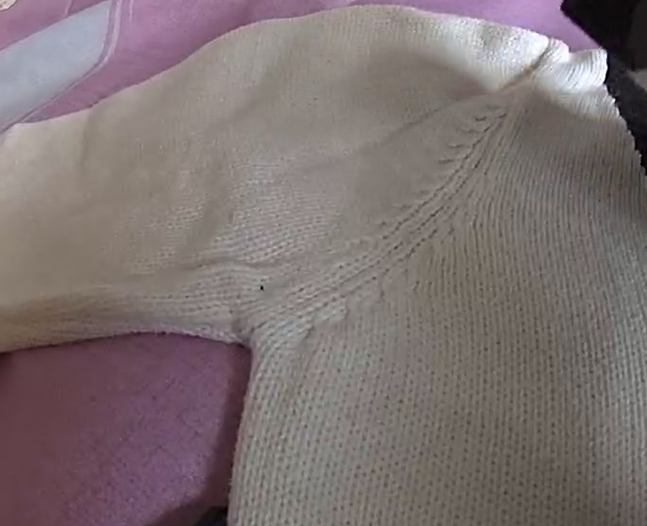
the surface at x=344, y=110 z distance from camera: 17.6 cm
the surface at x=573, y=279 to the surface at x=620, y=192 straight line: 3.8 cm
the surface at x=463, y=11 distance to camera: 23.5 cm
farthest of the surface at x=484, y=487 and the surface at x=232, y=347: The surface at x=232, y=347
depth of the surface at x=573, y=279: 12.4 cm
the surface at x=443, y=319 compared to the surface at x=620, y=192, nearer: The surface at x=443, y=319
true distance the surface at x=232, y=347 to the surface at x=443, y=319: 4.5 cm
